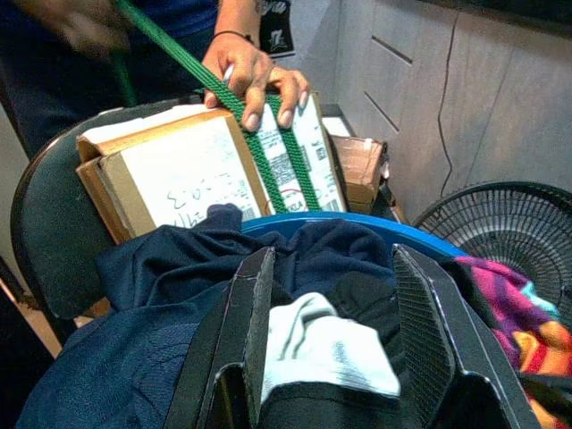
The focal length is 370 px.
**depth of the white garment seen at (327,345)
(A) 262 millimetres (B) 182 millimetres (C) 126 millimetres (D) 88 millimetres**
B

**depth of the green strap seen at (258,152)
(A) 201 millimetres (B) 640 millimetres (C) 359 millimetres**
C

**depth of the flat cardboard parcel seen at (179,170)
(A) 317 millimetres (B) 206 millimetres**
A

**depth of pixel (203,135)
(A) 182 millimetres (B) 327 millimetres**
B

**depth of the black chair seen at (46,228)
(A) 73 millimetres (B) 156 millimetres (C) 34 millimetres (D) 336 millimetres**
D

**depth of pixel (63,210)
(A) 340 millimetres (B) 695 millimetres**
A

